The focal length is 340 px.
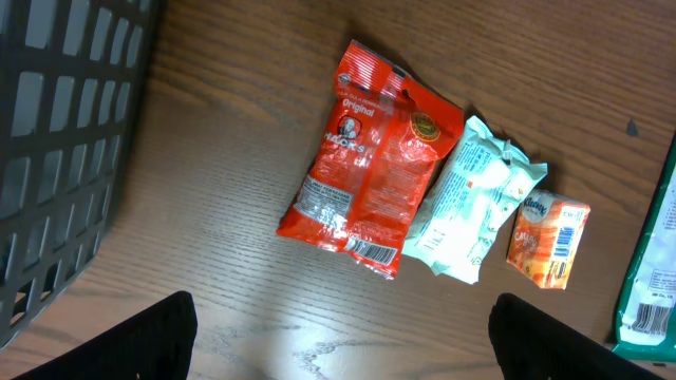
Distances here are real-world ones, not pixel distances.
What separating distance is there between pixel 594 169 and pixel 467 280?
0.16m

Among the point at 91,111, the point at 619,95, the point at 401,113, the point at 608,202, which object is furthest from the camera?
the point at 608,202

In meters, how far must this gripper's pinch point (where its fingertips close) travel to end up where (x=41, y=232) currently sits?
0.17

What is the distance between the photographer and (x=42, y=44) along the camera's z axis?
13.4cm

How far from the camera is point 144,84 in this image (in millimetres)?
269

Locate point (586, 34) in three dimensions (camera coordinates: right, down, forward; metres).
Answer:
(0.209, -0.133, 0.288)

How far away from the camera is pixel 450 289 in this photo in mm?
332

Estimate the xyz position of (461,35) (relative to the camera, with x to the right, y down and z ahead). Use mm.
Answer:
(99, -128, 280)

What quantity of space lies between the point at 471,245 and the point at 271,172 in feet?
0.59

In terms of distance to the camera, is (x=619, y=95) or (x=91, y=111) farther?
(x=619, y=95)

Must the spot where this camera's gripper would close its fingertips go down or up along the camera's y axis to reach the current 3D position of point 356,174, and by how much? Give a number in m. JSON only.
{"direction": "up", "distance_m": 0.046}

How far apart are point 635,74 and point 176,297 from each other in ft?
1.28

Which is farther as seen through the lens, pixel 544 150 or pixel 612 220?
pixel 612 220

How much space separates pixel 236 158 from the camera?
28.8 centimetres

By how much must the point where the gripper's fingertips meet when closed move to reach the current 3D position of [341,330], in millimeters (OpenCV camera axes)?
(3, 102, 237)

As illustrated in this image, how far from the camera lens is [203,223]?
0.976 ft

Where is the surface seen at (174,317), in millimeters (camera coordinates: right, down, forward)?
(-42, 32, 86)

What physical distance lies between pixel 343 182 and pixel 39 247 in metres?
0.19

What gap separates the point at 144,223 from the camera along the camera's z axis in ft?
0.96

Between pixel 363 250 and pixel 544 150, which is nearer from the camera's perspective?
pixel 363 250

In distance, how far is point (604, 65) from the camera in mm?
295

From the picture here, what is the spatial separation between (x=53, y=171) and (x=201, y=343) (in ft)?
0.72

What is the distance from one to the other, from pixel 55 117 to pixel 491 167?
0.28 meters

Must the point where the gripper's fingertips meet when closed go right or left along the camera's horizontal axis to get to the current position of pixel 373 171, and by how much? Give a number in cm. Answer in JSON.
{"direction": "right", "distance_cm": 2.7}

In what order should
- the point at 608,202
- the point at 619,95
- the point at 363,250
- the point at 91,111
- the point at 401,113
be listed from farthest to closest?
the point at 608,202 > the point at 619,95 > the point at 363,250 > the point at 401,113 > the point at 91,111

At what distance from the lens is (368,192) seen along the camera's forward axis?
270mm

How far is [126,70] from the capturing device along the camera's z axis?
216 millimetres
